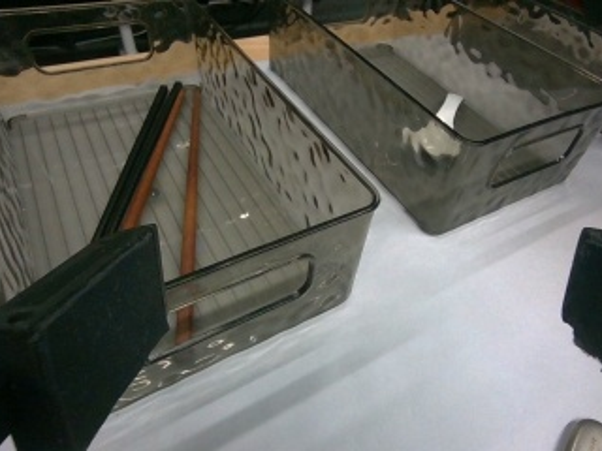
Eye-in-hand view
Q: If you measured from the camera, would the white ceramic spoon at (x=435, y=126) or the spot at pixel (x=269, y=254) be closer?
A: The spot at pixel (x=269, y=254) is closest.
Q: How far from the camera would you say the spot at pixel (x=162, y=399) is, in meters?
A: Roughly 0.190 meters.
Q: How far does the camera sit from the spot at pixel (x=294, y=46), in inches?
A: 13.7 inches or so.
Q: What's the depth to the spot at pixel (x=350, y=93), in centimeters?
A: Depth: 29.5 centimeters.
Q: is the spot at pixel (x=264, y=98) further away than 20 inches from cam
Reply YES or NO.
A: NO
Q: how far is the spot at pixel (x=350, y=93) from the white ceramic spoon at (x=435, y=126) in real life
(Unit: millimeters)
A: roughly 88 millimeters
